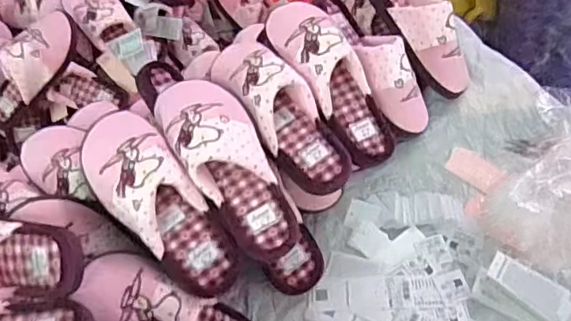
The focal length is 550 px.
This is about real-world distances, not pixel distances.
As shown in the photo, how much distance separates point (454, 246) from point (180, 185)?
378mm

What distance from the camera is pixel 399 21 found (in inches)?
31.55

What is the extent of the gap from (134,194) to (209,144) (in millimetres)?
96

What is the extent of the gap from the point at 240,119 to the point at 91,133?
17.3 cm

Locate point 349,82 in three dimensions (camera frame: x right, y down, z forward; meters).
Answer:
(0.083, -0.102, 0.721)

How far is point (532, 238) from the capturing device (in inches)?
27.91

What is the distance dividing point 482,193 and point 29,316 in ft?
1.911

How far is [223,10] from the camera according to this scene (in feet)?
4.382

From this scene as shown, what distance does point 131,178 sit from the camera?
1.948ft

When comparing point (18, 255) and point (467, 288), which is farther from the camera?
point (467, 288)

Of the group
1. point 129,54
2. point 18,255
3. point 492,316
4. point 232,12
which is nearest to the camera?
point 18,255

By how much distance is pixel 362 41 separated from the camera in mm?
797

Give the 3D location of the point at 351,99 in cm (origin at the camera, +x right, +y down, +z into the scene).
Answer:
(8.6, -8.0, 71.7)

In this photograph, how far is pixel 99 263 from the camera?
0.611 meters

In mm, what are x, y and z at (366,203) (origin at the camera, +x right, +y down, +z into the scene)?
(115, 61, 778)

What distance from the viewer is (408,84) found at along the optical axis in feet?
2.460

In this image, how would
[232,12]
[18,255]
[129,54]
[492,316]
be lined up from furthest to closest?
1. [232,12]
2. [129,54]
3. [492,316]
4. [18,255]

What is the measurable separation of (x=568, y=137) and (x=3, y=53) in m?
0.907

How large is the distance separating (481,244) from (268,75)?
14.23 inches

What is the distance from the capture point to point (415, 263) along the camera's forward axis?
0.736 m

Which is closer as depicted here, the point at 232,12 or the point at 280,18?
the point at 280,18

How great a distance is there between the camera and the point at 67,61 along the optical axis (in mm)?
1024

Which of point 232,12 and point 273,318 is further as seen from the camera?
point 232,12
